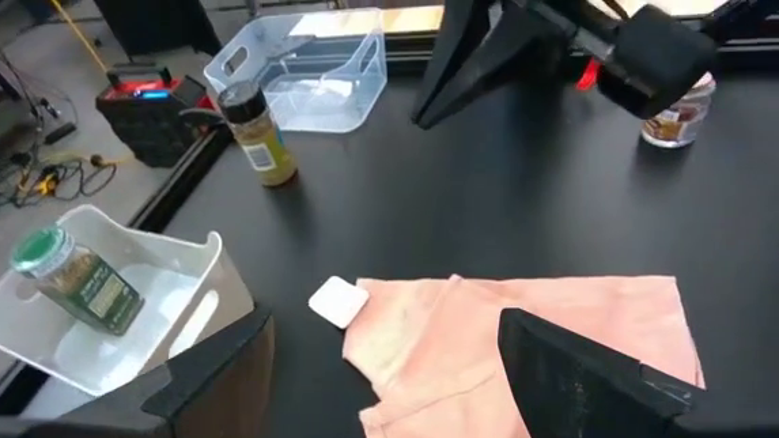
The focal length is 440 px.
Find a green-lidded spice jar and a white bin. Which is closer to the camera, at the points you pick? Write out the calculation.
Green-lidded spice jar: at (76, 278), depth: about 35.2 cm
White bin: at (312, 55), depth: about 62.3 cm
Comparison: 35.2 < 62.3
Closer to the camera: green-lidded spice jar
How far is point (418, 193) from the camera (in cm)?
42.4
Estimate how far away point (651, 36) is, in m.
0.19
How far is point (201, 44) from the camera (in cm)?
264.7
